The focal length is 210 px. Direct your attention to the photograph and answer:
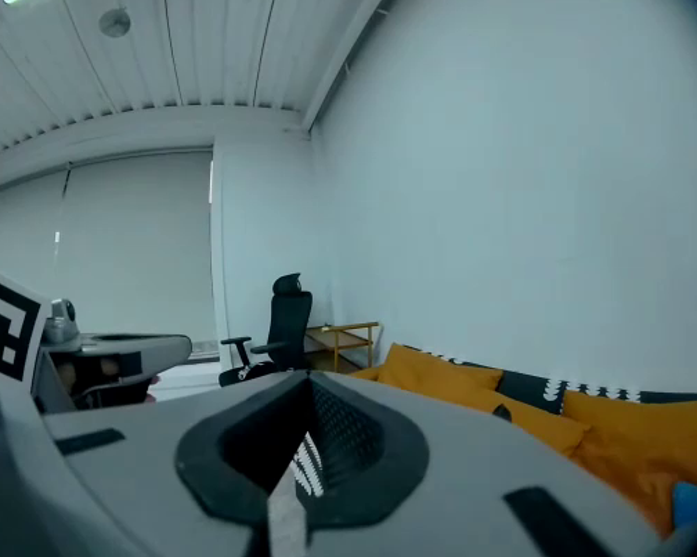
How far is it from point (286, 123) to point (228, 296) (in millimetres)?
1700

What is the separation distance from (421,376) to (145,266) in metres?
2.070

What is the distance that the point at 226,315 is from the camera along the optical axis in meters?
1.421

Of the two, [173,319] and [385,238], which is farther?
[173,319]

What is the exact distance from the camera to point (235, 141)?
58.36 inches

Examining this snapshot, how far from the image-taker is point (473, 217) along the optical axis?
0.722 m

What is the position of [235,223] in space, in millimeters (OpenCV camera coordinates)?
(-892, -448, 1482)

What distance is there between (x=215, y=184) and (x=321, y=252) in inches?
42.61

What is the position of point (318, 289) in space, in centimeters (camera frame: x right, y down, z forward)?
(-24.9, 9.4, 174.6)

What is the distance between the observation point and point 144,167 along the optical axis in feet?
3.991

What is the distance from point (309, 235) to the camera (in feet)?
5.697

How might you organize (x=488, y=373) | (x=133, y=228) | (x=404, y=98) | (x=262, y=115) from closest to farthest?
(x=488, y=373) < (x=404, y=98) < (x=133, y=228) < (x=262, y=115)

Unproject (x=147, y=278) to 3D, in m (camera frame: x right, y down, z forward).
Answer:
(-1.653, 0.009, 1.255)

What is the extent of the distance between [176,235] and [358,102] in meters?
1.777

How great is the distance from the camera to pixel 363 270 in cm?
137.0

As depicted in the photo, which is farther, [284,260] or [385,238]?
[284,260]

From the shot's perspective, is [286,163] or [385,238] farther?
[286,163]

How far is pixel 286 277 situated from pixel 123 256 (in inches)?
57.82

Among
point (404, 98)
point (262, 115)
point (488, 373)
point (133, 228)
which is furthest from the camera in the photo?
point (262, 115)

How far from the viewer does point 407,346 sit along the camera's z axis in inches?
42.29

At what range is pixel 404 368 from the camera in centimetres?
85.9

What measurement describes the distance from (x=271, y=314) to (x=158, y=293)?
1.005 meters

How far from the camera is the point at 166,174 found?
132.9 centimetres
